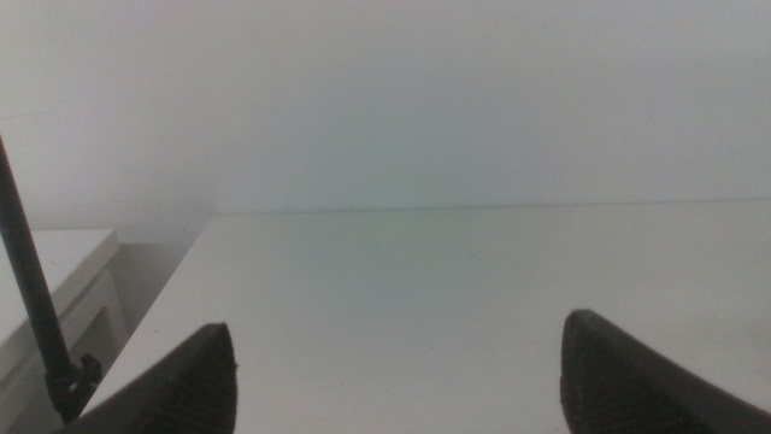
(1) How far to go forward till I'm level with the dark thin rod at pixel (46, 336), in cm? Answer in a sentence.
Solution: To be level with the dark thin rod at pixel (46, 336), the gripper must still advance 28.5 cm.
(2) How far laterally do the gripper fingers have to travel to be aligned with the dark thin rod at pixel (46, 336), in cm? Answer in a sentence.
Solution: Measured sideways from the fingers, the position of the dark thin rod at pixel (46, 336) is 28.1 cm left.
